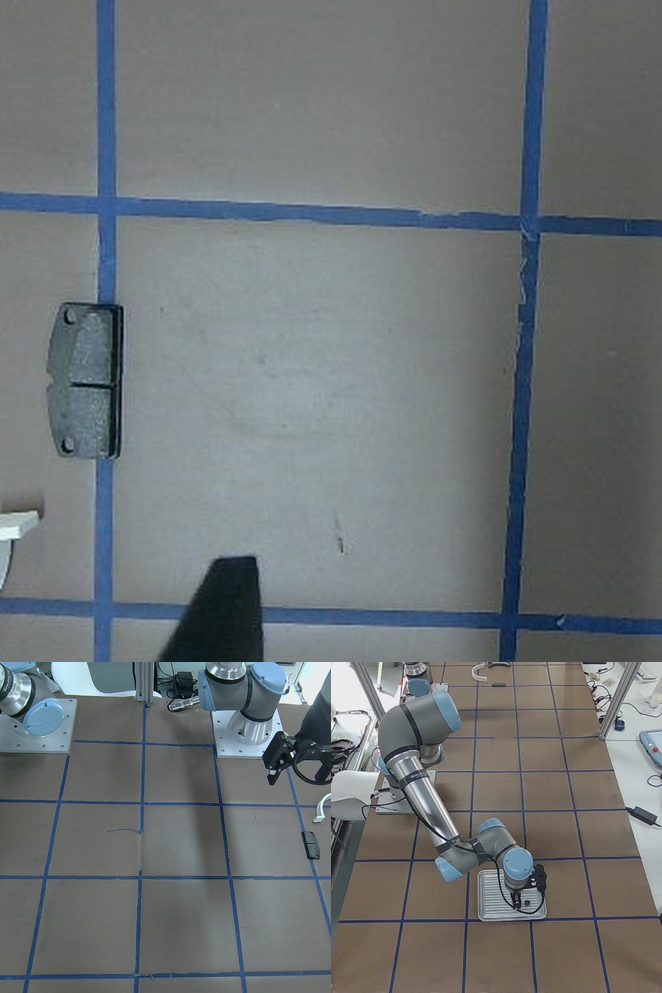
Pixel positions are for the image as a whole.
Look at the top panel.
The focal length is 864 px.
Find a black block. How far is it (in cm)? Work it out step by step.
Position in the image: (87, 378)
Edge pixels: (84, 303), (84, 458)
Apparent size = 458 − 303 = 155 px
Actual size ≈ 9.0 cm
Depth = focal length × actual size / apparent size = 864 × 9.0 / 155 = 50.2 cm
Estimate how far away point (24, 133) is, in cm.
47.9
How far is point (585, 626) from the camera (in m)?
0.536
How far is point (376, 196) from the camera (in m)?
0.491
